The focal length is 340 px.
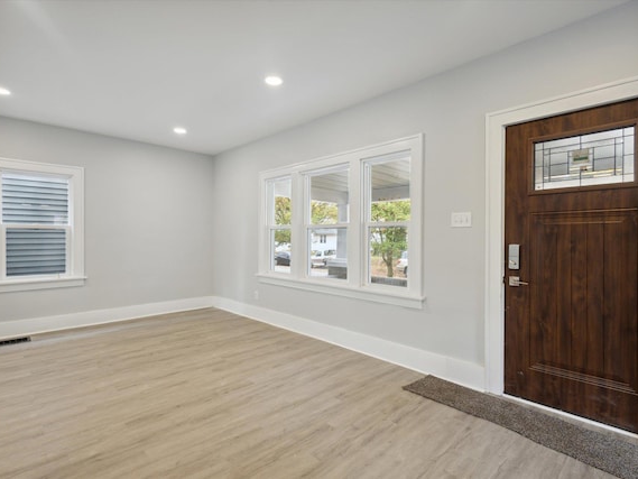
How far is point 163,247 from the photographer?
5721mm

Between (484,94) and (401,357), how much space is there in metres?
2.51

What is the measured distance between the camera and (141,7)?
2.28 meters

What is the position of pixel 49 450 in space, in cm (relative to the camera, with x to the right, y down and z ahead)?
(-160, 126, 207)

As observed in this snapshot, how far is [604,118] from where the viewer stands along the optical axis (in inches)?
89.0

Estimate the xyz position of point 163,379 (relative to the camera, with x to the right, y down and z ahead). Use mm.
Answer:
(-1391, 1254, 3082)

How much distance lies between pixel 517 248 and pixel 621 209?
680 millimetres

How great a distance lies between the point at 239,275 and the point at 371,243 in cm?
273

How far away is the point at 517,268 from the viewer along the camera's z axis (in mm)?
2643

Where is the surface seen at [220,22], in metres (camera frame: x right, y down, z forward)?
(-0.70, -1.53, 2.43)

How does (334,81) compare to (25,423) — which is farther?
(334,81)

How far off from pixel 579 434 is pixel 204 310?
5.29 m

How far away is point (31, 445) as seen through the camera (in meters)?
2.12

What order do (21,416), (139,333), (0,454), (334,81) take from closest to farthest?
(0,454)
(21,416)
(334,81)
(139,333)

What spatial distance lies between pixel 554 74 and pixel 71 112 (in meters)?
5.04

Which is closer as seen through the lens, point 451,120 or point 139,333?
point 451,120

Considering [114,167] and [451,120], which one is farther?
[114,167]

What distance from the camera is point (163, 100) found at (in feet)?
12.5

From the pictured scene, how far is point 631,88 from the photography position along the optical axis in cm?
213

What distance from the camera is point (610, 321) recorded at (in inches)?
87.5

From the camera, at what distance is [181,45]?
2716 millimetres

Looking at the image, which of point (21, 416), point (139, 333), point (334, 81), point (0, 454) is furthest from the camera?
point (139, 333)

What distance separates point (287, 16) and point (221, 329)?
12.6 feet
